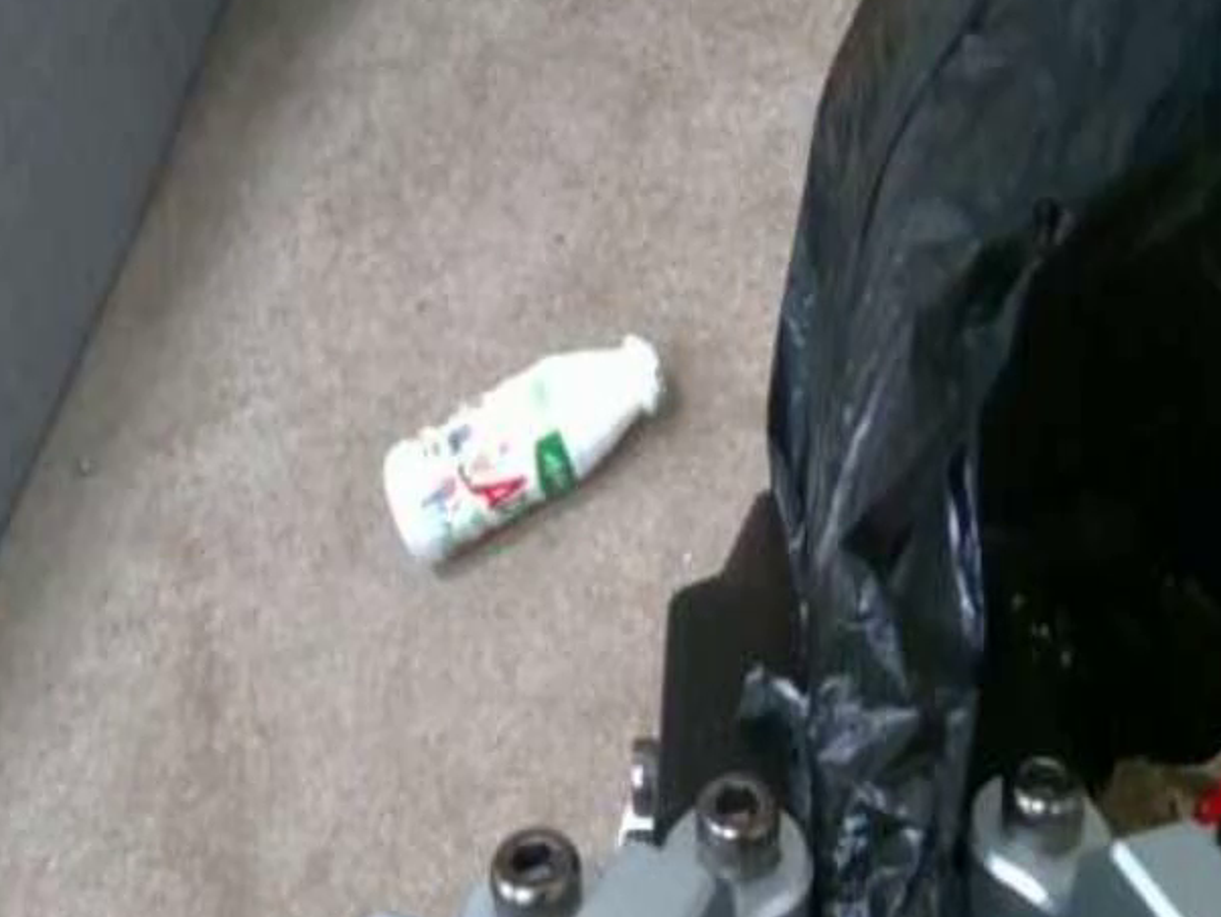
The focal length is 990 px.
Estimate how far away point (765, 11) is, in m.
0.675
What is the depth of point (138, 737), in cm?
51.6
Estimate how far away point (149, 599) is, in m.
0.554
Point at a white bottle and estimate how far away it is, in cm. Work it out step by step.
Pixel: (520, 445)
Edges: (394, 517), (659, 364)
Size in pixels = √((659 − 394)² + (517 − 364)²) = 306 px
True size ≈ 14.5 cm
Distance = focal length × true size ÷ size in pixels = 990 × 14.5 ÷ 306 = 46.9 cm
